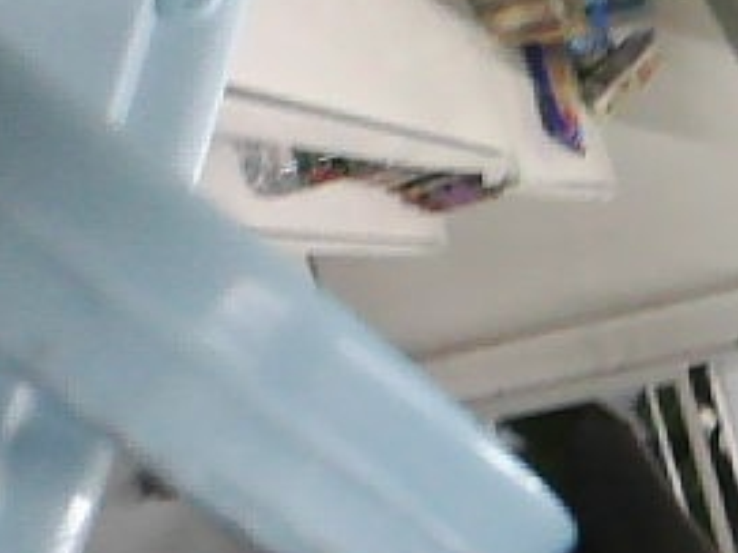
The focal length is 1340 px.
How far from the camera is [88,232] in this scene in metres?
0.09

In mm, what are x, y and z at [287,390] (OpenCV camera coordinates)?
(-5, 8, 92)

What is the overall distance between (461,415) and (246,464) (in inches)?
0.60

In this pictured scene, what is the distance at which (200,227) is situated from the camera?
0.09 metres

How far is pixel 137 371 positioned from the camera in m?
0.10

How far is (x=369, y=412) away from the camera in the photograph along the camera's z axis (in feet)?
0.32

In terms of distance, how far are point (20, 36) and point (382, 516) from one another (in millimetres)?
164

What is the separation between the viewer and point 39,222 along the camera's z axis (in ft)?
0.28

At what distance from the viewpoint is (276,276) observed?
94 mm

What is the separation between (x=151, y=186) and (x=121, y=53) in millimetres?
156

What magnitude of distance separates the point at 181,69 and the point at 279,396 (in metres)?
0.15

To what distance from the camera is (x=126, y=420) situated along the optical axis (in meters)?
0.09

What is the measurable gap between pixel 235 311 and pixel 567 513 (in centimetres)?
2.8

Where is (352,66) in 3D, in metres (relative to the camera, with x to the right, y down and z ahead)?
(-0.011, -0.135, 0.868)

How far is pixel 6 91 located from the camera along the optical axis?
0.09 m

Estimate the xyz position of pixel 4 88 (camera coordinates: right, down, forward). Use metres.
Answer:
(-0.023, -0.012, 0.088)

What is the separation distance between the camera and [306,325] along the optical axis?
94 millimetres
